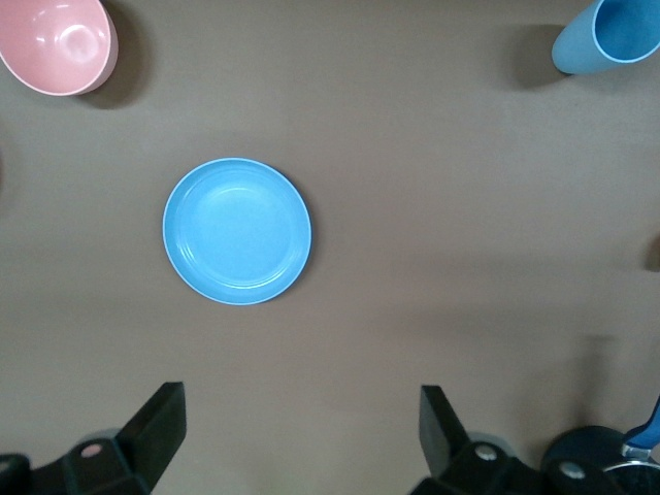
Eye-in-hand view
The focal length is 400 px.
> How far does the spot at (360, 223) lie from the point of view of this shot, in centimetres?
54.9 centimetres
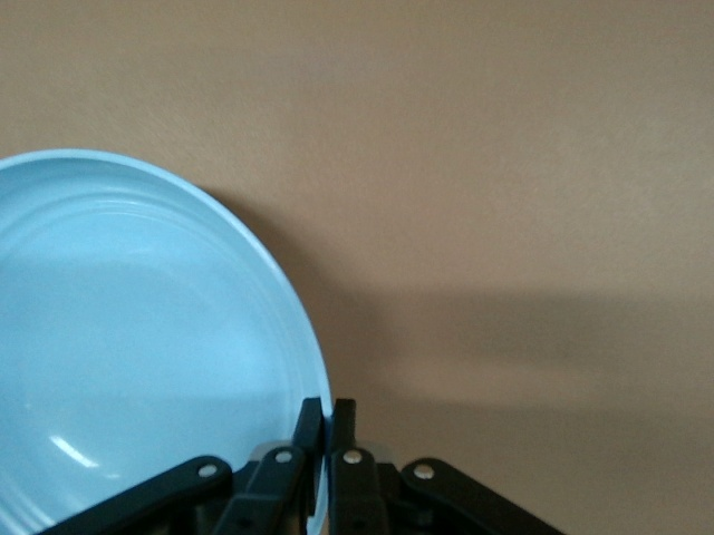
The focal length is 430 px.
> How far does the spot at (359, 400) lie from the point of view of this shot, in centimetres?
19.4 centimetres
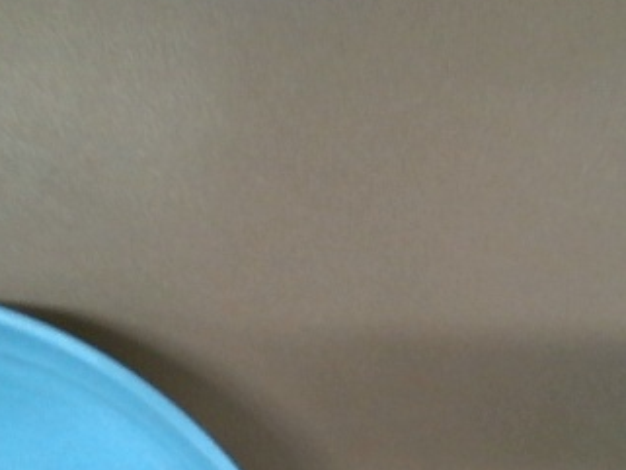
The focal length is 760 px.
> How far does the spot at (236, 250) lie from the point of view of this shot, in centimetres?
17.2 centimetres
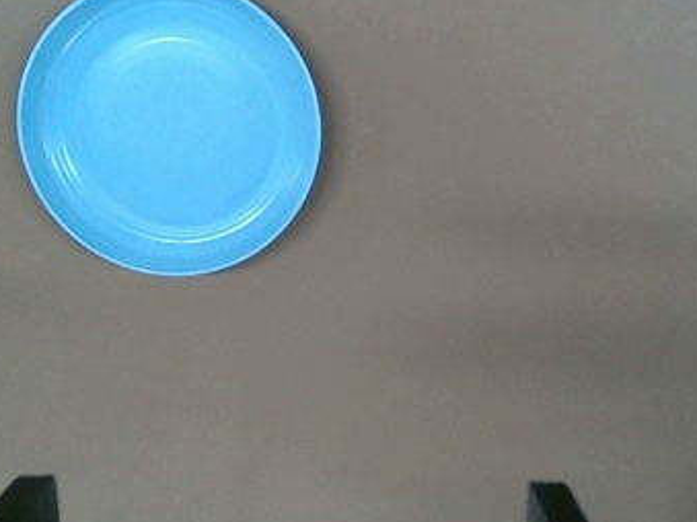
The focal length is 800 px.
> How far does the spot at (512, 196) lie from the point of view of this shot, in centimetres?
55.4 centimetres
